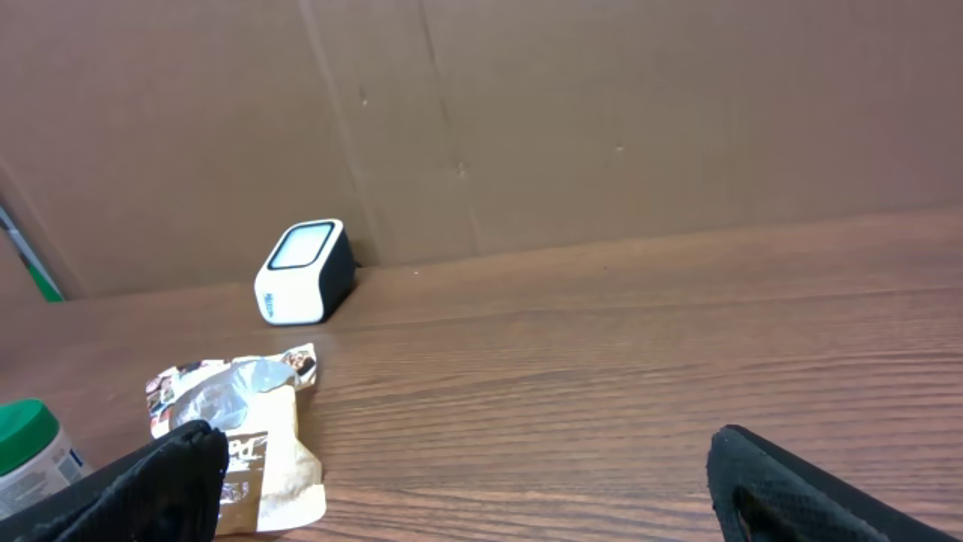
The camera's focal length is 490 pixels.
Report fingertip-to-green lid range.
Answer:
Distance from the fingertips to the green lid: 41cm.
